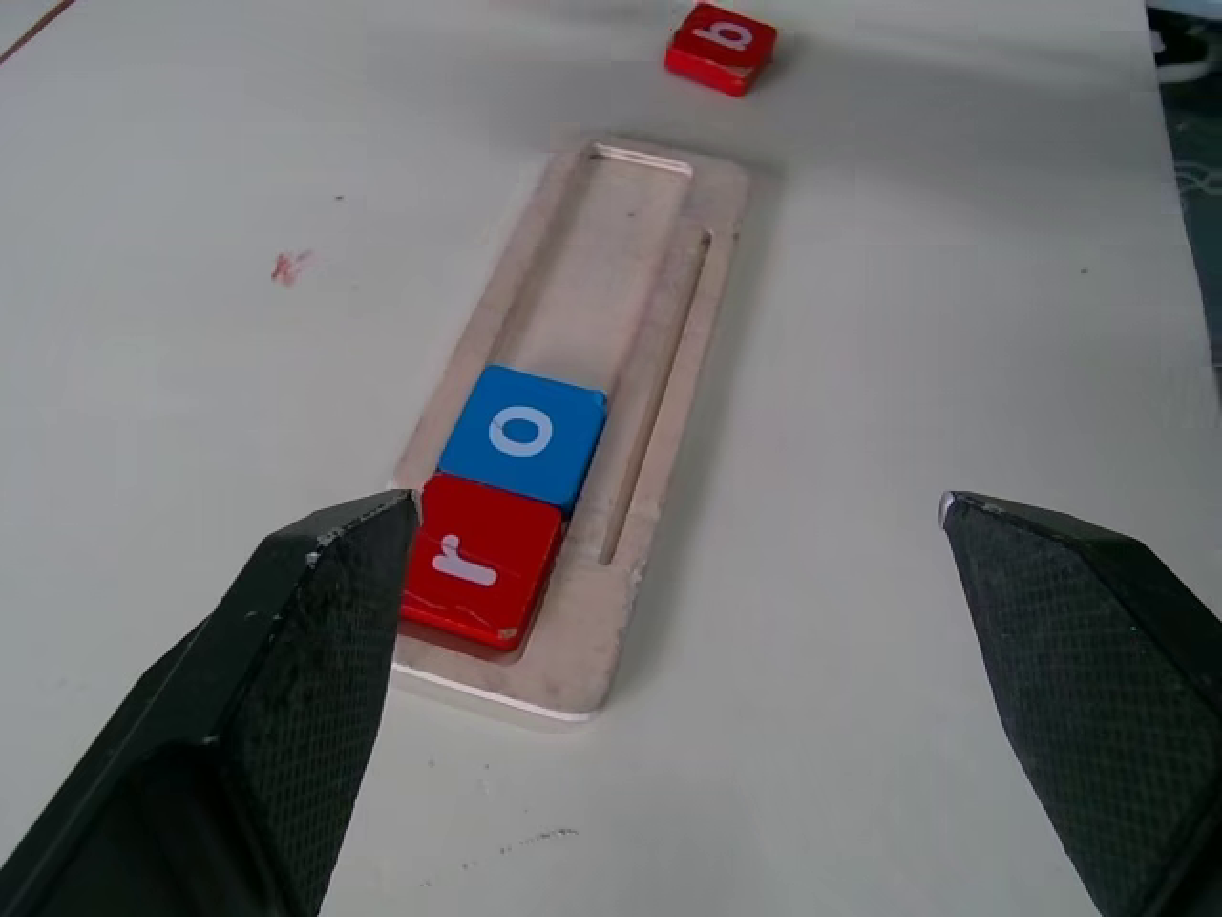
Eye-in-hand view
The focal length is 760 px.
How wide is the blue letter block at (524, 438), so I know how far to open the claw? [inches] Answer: Approximately 1.2 inches.
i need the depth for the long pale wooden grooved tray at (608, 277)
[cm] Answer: Approximately 20.1 centimetres.
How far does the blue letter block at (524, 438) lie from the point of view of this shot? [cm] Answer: Approximately 17.1 centimetres.
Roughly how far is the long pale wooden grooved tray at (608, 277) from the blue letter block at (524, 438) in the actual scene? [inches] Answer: Approximately 2.2 inches.
